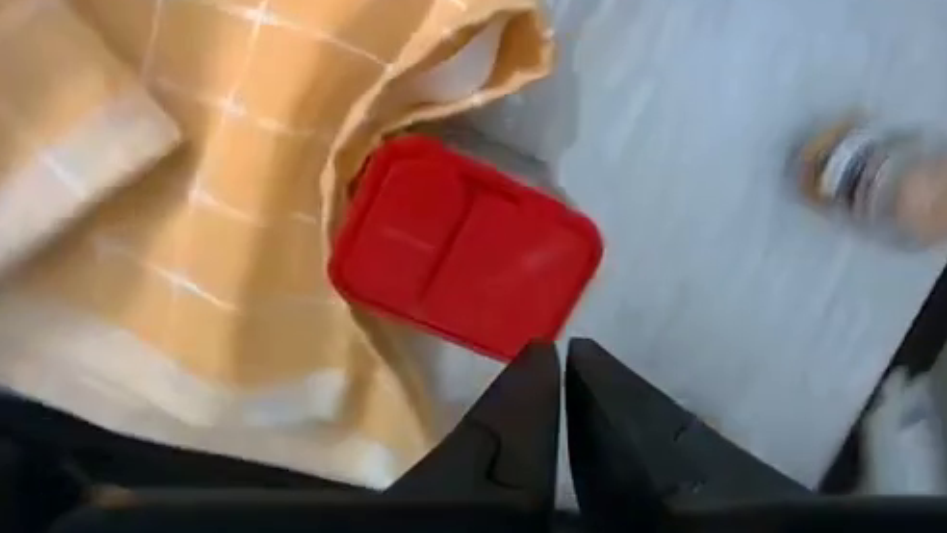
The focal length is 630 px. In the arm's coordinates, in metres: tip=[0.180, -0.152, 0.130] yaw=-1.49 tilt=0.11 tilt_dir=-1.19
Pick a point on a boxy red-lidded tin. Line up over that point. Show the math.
Boxy red-lidded tin: at (468, 254)
Spot straight below the gripper: (528, 274)
Error right in the picture ≈ -0.015 m
Error up in the picture ≈ 0.006 m
Picture right, in the arm's axes = (cos(yaw), sin(yaw)) = (cos(-1.49), sin(-1.49)) = (0.081, -0.997)
Picture up, in the arm's axes = (-sin(yaw), cos(yaw)) = (0.997, 0.081)
Move = error right × picture right + error up × picture up = -0.015 × (0.081, -0.997) + 0.006 × (0.997, 0.081) = (0.005, 0.015) m
Goal = tip + move = (0.180, -0.152) + (0.005, 0.015) = (0.185, -0.137) m
Length of the move = √(0.005² + 0.015²) = 0.016 m
Lined up to begin with (within 0.02 m)? 0.016 < 0.02, so yes
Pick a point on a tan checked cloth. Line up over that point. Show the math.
Tan checked cloth: at (172, 326)
Spot straight below the gripper: (528, 274)
Error right in the picture ≈ -0.116 m
Error up in the picture ≈ -0.035 m
Picture right, in the arm's axes = (cos(yaw), sin(yaw)) = (cos(-1.49), sin(-1.49)) = (0.081, -0.997)
Picture up, in the arm's axes = (-sin(yaw), cos(yaw)) = (0.997, 0.081)
Move = error right × picture right + error up × picture up = -0.116 × (0.081, -0.997) + (-0.035) × (0.997, 0.081) = (-0.044, 0.113) m
Goal = tip + move = (0.180, -0.152) + (-0.044, 0.113) = (0.136, -0.039) m
Length of the move = √((-0.044)² + 0.113²) = 0.121 m
Lined up to begin with (within 0.02 m)? 0.121 ≥ 0.02, so no
